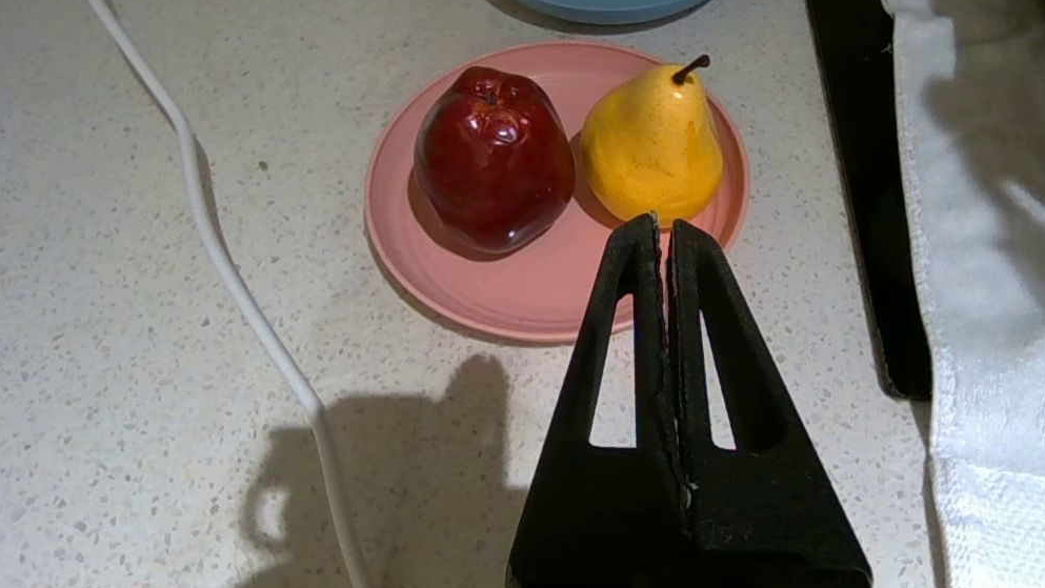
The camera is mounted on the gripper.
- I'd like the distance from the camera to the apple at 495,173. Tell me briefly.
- Depth: 0.304 m.
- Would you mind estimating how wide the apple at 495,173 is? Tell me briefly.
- 0.071 m wide.
